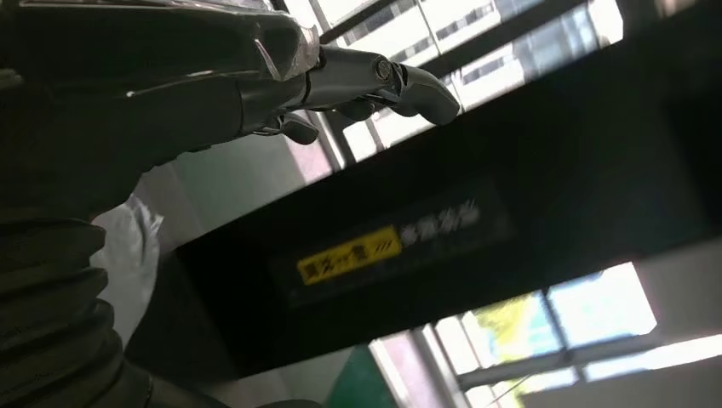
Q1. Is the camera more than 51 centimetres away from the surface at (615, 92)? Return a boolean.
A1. false

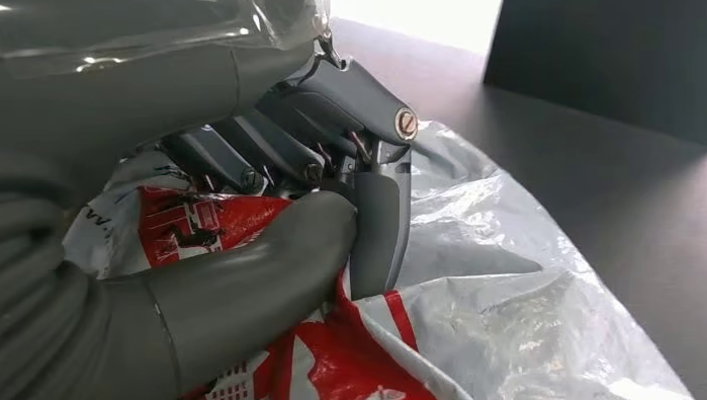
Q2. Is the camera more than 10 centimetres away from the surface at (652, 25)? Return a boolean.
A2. true

